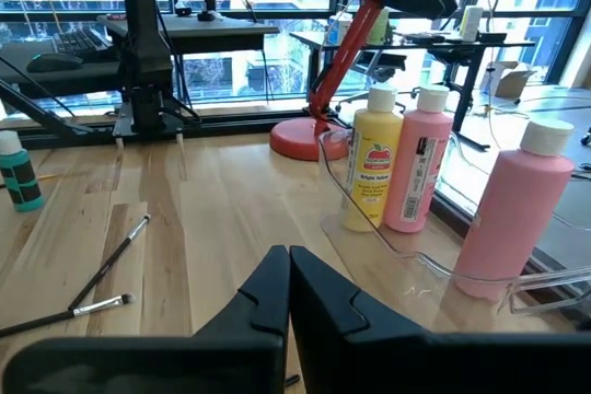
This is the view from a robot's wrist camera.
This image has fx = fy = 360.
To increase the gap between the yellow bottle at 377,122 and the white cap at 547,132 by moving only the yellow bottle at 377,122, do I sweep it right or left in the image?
left
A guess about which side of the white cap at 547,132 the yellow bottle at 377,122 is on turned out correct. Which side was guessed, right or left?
left
